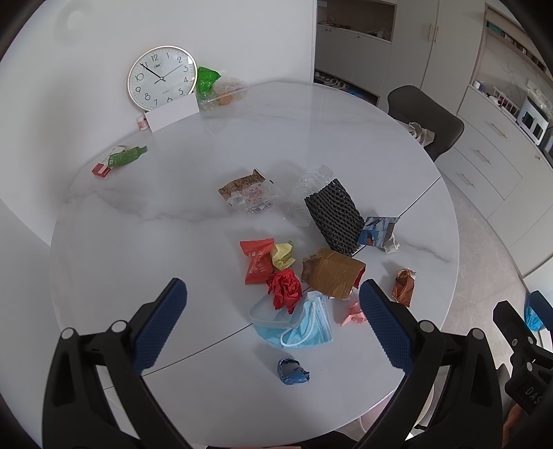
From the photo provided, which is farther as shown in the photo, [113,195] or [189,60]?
[189,60]

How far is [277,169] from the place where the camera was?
482 mm

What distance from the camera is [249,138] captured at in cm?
55.7

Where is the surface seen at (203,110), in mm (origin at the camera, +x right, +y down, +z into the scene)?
(-254, -429, 675)

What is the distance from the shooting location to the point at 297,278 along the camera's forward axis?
34.4cm

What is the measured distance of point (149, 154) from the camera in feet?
1.811

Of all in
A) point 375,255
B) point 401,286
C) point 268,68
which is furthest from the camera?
point 268,68

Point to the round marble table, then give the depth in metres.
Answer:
(172, 225), 0.410 metres

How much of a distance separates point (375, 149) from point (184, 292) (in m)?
0.596

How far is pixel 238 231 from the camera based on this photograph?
0.396 m

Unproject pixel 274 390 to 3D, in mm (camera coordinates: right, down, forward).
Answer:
(4, 245, 247)

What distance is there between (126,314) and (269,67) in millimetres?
1023

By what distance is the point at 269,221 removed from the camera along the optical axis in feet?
1.330

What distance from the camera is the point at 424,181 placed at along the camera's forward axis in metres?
0.462

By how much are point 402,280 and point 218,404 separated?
1.200 ft

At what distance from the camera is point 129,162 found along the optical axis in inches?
21.32

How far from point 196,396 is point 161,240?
302 millimetres

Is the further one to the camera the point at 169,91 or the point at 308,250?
the point at 169,91
